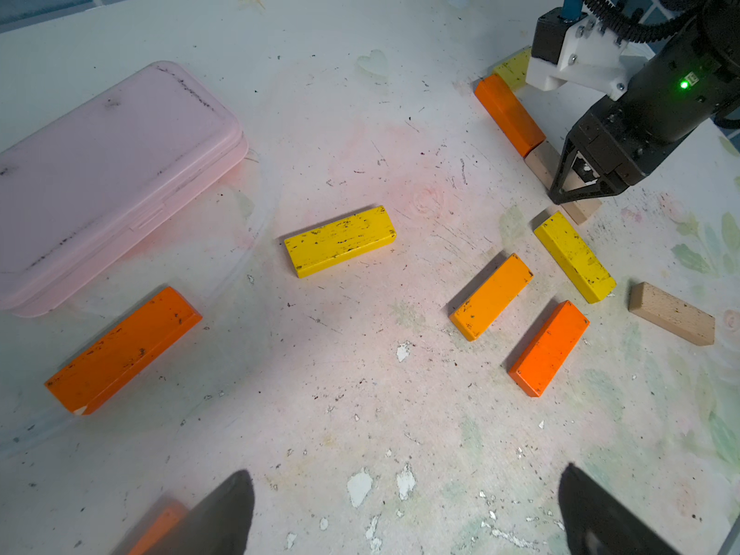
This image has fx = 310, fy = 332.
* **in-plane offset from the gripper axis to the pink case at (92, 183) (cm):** 21.6 left, then 5.6 up
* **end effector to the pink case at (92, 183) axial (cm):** 16.2
